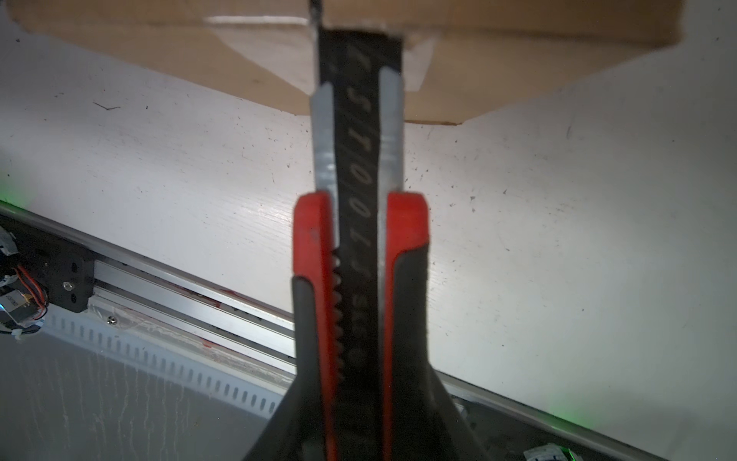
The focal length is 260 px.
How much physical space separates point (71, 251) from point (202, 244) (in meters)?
0.136

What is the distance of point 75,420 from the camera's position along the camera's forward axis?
332 mm

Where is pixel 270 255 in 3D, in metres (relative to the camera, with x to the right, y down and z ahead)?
(-0.093, 0.026, 0.247)

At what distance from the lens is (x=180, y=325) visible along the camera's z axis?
27.9cm

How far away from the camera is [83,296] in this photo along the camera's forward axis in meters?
0.272

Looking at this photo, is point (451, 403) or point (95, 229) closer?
point (451, 403)

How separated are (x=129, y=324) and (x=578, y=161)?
0.456m

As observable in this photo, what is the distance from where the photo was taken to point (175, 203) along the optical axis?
0.243 meters

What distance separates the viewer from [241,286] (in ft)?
0.851

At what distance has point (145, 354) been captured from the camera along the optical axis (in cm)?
29.2

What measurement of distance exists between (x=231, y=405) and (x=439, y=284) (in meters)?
0.273

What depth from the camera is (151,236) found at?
25.5cm

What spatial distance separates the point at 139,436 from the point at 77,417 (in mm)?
84

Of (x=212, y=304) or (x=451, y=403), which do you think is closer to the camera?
(x=451, y=403)

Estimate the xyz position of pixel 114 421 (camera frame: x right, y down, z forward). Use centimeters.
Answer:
(-31.9, 22.9, 32.5)

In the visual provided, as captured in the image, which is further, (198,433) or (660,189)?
(198,433)

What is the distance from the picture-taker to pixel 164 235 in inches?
9.99
